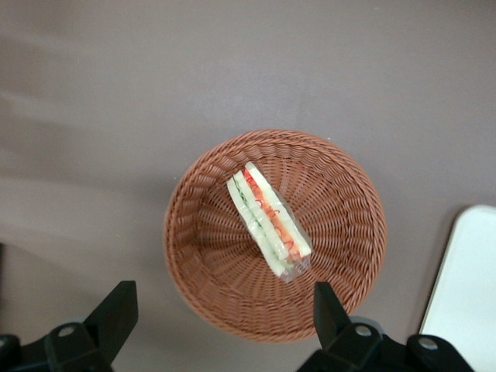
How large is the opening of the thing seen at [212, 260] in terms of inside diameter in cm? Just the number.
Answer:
27
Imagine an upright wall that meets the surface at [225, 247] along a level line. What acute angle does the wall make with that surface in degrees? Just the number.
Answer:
87
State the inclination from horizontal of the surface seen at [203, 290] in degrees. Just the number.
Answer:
58
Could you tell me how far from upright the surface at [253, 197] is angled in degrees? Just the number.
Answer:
46
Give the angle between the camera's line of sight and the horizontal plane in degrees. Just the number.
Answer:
82
